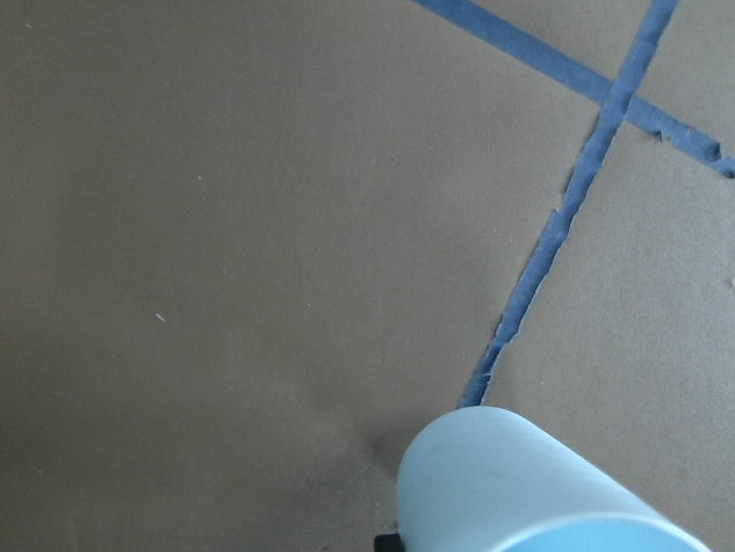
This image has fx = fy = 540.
> So how far away from us is the point at (166, 126) in this picture? Measure in inches.
Approximately 7 inches.
> Please tell me the depth of the point at (473, 199) as seen from the camera. Measure in inches.
Approximately 8 inches.
> Where along the depth axis is the point at (328, 428), counting from the camera? Measure in inches.
Approximately 8 inches.
> Need depth of the point at (585, 377) from the camera. Measure in inches.
Approximately 9 inches.
> Check: the point at (196, 112) nearer than 4.4 inches to camera? Write 1 for yes and 0 for no.
0
> Give the depth of the point at (445, 188) relative to the camera. Measure in inches.
Approximately 8 inches.
